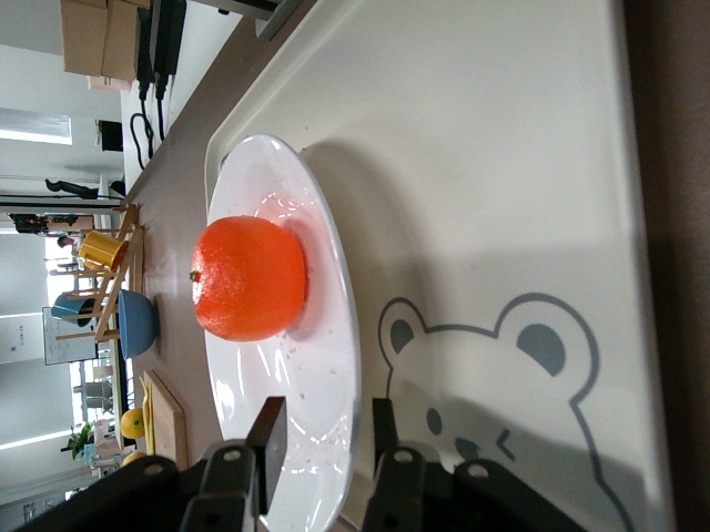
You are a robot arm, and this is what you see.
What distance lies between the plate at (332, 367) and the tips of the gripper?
6.1cm.
